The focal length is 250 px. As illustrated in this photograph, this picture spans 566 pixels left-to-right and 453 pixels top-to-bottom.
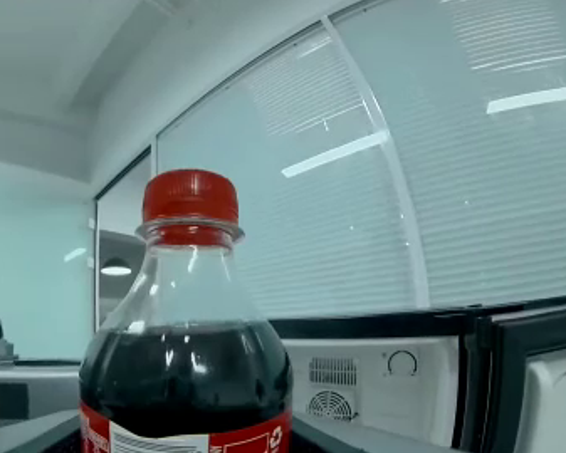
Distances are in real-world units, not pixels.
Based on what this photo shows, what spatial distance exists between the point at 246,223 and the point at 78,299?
1487 millimetres

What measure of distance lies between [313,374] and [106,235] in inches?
77.18

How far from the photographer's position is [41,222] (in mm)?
1332

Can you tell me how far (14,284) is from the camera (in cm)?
102.6

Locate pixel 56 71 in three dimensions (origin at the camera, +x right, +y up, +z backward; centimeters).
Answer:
(-179.3, 154.2, -156.4)

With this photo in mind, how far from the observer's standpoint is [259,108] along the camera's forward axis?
109.2 centimetres

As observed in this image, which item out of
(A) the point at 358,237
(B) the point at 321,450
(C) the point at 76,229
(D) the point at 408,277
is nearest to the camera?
(B) the point at 321,450

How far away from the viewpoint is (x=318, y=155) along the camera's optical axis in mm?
918

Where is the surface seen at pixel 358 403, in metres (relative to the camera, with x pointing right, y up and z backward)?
(0.151, -0.289, -0.389)

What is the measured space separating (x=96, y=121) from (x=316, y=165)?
2.286 m

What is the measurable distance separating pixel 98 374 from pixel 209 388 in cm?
3.2

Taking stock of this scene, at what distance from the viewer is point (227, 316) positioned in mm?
72

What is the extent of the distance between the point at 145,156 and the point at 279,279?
4.172 feet

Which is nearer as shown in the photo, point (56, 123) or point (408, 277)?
point (408, 277)

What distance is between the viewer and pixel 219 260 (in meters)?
0.082

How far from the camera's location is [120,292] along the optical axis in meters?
1.629

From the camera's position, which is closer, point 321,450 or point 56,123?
point 321,450

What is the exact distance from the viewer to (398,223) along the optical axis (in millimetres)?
748

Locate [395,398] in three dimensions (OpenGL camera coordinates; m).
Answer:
(0.202, -0.259, -0.367)

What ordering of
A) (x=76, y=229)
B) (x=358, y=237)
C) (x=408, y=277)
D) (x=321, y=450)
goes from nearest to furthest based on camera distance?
(x=321, y=450) → (x=408, y=277) → (x=358, y=237) → (x=76, y=229)

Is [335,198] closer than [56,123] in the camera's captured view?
Yes

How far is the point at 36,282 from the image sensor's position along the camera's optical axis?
1.162 m

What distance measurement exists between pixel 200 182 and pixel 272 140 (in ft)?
3.264
